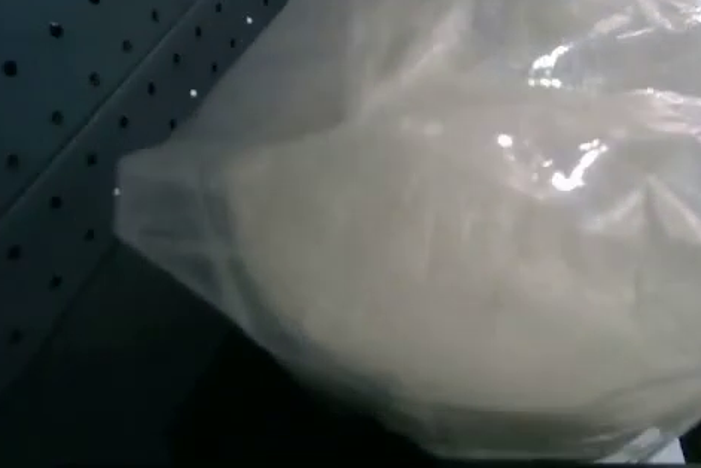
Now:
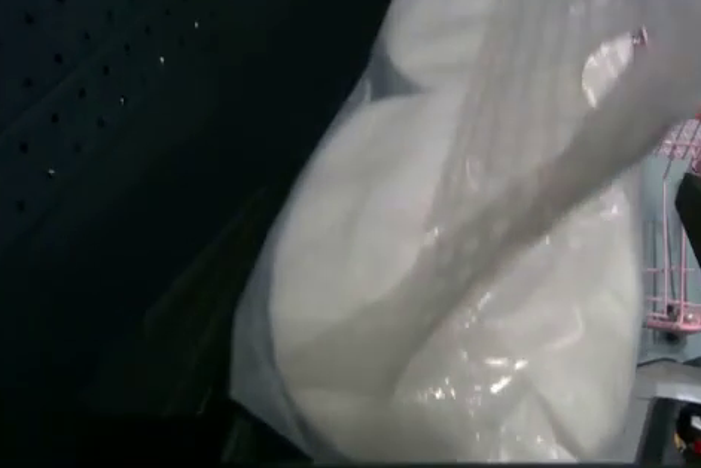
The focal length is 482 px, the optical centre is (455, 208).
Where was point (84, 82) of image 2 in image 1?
[174, 47]
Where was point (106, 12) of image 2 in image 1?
out of view
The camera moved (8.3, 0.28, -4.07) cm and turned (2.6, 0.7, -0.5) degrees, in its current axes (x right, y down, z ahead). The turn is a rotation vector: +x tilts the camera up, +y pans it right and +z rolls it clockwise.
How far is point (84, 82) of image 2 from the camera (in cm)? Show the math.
In image 1: (174, 47)
Lens distortion: too large to triangulate
Estimated depth ≈ 31.4 cm
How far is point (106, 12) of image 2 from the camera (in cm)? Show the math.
In image 1: out of view, so can't triangulate
Estimated depth ≈ 32.2 cm
